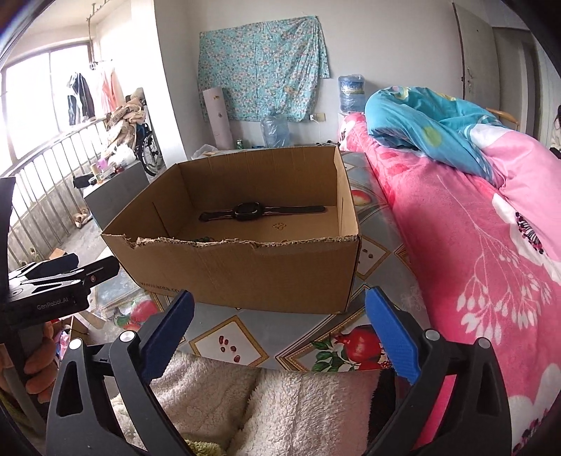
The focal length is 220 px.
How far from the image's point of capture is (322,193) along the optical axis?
0.369m

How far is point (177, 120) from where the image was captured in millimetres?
1609

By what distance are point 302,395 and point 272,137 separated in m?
2.164

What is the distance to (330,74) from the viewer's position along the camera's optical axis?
1672 mm

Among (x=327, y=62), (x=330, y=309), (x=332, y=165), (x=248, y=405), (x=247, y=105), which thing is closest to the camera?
(x=248, y=405)

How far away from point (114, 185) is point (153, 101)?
2.871 ft

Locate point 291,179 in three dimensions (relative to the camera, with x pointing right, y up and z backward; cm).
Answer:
(2.2, 9.0, -36.4)

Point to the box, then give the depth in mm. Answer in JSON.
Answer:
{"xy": [245, 277], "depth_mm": 198}

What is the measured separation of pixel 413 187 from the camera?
0.342 meters

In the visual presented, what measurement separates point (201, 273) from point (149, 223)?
172mm

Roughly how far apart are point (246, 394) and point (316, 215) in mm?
291

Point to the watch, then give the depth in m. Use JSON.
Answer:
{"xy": [251, 212], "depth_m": 0.375}

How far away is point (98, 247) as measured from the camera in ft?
4.060

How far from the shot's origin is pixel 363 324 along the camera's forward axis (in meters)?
0.205

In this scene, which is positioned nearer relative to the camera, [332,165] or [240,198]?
[332,165]

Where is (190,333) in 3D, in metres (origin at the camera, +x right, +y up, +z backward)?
(-0.106, -0.121, -0.223)

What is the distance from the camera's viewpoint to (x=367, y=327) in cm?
20.1

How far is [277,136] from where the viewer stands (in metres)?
2.008

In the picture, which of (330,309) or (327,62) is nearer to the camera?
(330,309)
